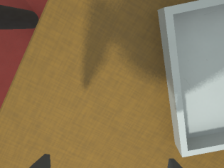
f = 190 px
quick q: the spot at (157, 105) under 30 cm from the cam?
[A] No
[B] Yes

[B]

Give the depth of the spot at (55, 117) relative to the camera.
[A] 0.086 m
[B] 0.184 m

[B]

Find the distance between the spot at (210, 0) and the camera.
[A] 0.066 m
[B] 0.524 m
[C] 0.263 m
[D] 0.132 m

[D]

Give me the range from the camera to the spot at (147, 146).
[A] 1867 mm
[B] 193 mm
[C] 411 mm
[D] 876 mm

[B]

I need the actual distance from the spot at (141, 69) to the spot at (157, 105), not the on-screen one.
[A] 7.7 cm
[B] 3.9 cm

[B]

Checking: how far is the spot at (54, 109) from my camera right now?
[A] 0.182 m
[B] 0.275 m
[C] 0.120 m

[A]

